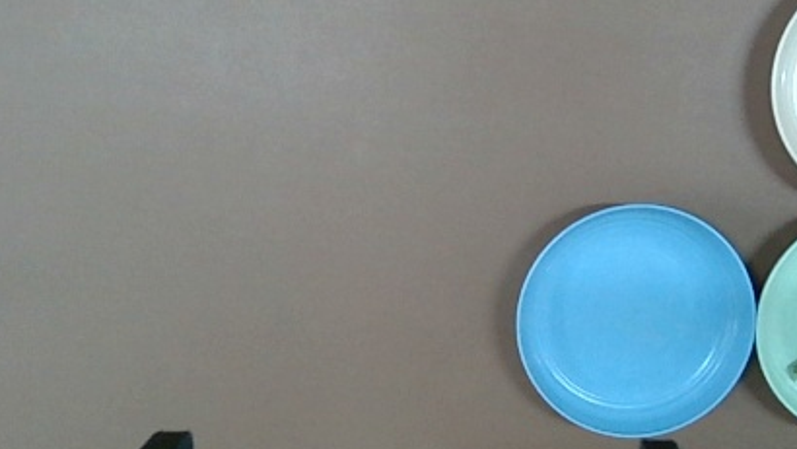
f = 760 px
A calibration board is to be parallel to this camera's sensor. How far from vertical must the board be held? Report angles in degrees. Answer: 80
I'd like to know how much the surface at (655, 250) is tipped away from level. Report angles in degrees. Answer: 5
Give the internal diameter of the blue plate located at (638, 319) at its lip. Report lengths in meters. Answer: 0.18
